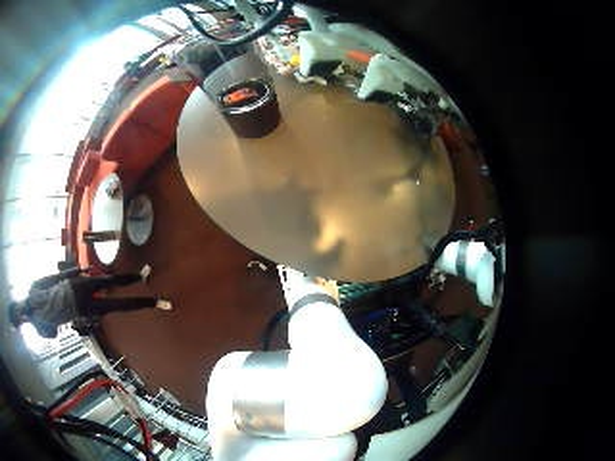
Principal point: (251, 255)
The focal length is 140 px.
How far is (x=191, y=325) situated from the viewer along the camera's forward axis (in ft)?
4.955

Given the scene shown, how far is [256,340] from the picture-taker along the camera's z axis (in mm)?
1311

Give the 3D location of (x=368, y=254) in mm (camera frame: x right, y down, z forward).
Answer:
(241, -3, 242)

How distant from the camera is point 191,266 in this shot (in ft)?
4.593

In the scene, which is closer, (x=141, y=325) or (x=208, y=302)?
(x=208, y=302)

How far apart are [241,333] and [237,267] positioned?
678 millimetres

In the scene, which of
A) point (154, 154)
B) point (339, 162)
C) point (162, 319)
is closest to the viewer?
point (339, 162)

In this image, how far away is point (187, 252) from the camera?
1394 millimetres

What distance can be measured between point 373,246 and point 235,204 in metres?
0.307

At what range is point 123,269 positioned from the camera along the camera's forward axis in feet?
5.873

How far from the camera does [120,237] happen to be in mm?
1005

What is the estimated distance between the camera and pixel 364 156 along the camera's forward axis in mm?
211

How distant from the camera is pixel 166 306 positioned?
1.467m

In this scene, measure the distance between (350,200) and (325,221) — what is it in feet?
0.228

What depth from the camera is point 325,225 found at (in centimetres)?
26.0

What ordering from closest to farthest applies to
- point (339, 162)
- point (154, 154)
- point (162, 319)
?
point (339, 162) → point (154, 154) → point (162, 319)

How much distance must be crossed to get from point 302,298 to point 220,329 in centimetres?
142.8

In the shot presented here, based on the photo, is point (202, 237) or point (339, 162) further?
point (202, 237)

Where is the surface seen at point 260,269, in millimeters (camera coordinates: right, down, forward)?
(91, 121, 1231)

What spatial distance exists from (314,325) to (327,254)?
0.531 ft

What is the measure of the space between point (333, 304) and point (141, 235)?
6.415 feet

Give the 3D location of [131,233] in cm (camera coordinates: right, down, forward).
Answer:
(-151.8, -29.0, 151.3)
